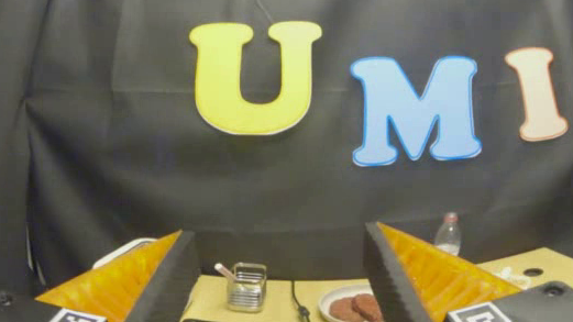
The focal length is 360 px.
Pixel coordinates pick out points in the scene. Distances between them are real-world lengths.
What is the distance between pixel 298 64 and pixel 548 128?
75.3 centimetres

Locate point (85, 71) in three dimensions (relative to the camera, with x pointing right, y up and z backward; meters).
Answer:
(-0.578, 0.260, -0.857)

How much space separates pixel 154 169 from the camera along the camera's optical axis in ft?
2.923

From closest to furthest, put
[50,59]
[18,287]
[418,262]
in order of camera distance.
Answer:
[418,262], [18,287], [50,59]

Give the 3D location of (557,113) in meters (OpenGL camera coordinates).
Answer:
(0.788, 0.095, -0.796)

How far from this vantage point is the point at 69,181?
88.1 centimetres

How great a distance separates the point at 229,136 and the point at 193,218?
0.268m

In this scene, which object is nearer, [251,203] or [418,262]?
[418,262]

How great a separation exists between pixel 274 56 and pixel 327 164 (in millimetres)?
349

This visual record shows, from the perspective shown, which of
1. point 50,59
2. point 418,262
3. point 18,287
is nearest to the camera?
point 418,262

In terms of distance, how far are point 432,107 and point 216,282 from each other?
770 mm

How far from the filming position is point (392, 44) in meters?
0.875

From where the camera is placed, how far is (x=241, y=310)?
0.732 metres

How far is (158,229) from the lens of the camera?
910 mm

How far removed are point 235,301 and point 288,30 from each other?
0.780 metres

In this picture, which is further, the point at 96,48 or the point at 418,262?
the point at 96,48

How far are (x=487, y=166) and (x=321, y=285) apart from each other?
553 mm

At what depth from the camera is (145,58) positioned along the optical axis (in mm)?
867

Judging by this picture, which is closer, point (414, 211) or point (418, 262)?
point (418, 262)

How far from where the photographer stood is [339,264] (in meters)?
0.909

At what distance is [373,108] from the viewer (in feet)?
2.916

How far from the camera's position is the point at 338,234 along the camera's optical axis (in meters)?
0.909

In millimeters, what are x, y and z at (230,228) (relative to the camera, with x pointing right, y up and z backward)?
(-144, -207, -913)
